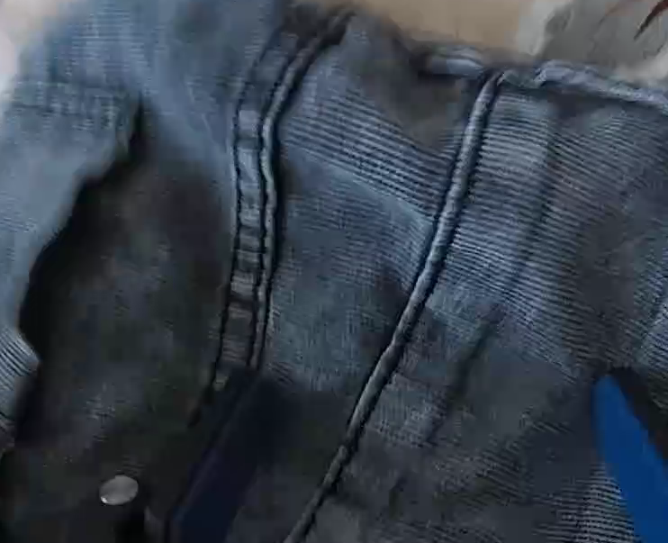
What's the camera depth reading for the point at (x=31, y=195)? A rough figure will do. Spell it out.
Fourteen centimetres.
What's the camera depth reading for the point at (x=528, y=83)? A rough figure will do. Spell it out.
Eleven centimetres.
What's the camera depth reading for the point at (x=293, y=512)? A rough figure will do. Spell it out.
Eleven centimetres.
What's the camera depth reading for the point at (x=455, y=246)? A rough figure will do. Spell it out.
Eleven centimetres.
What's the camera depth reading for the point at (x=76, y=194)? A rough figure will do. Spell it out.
Thirteen centimetres.
